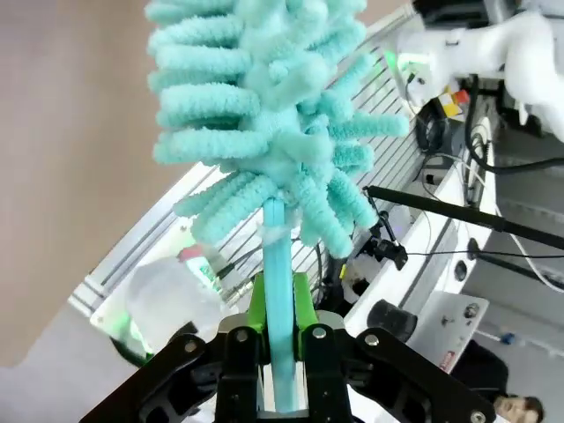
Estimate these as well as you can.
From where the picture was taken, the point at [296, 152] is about 93 mm away.
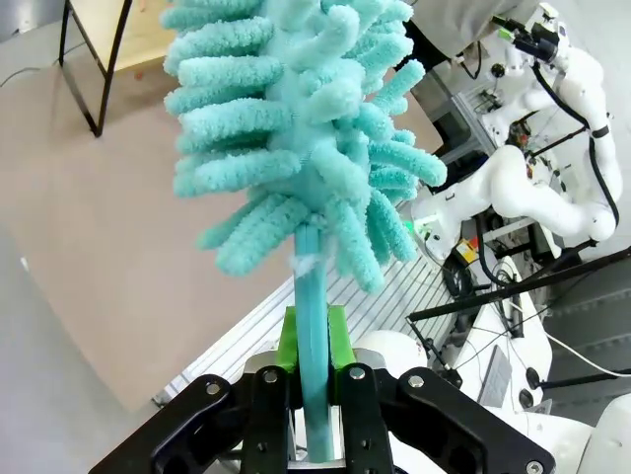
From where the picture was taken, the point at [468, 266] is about 1199 mm away.
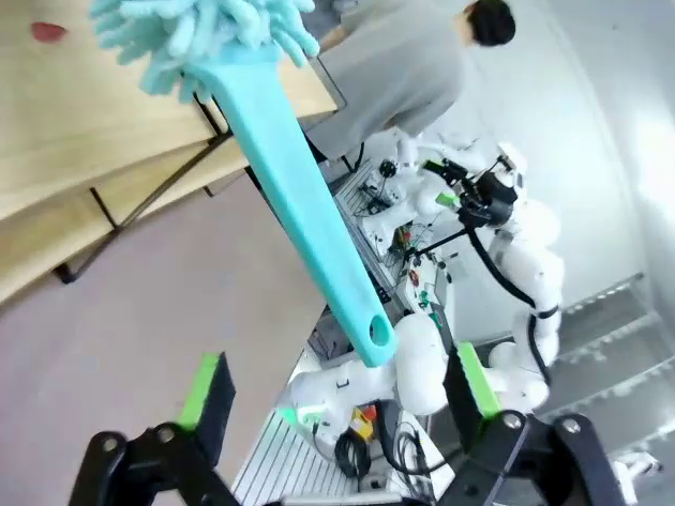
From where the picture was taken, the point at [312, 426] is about 936 mm away.
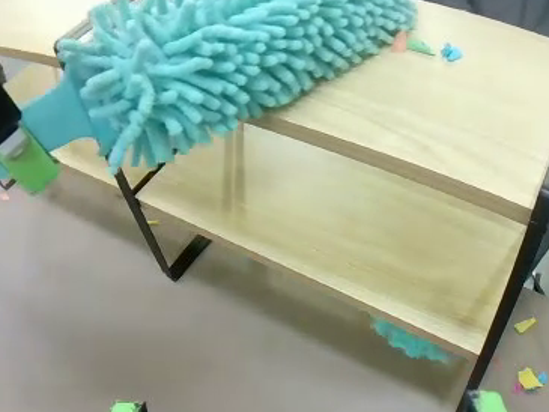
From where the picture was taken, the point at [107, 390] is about 610 mm away.
